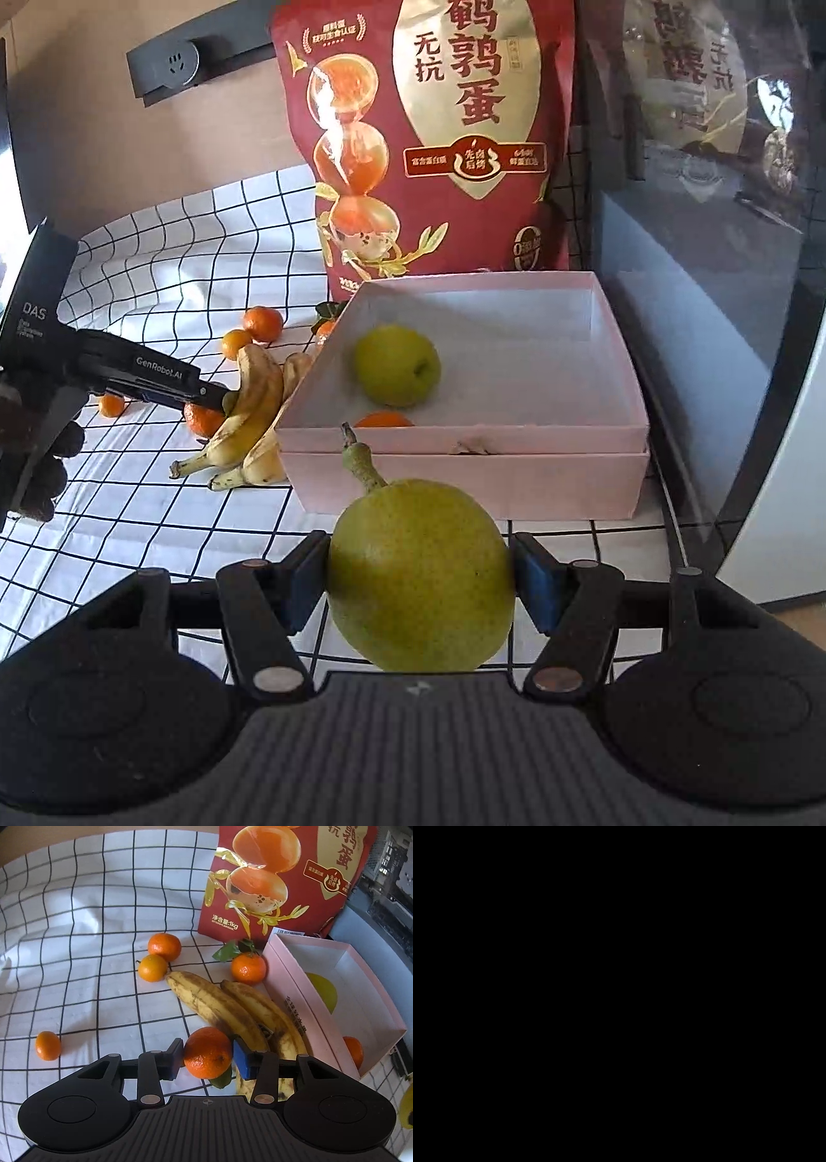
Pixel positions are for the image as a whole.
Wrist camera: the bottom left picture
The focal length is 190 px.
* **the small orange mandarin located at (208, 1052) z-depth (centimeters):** 13
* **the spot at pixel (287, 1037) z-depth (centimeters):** 18
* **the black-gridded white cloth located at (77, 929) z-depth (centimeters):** 20
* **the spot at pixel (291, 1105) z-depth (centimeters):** 6
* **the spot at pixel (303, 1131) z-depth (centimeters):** 4
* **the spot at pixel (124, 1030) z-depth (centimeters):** 18
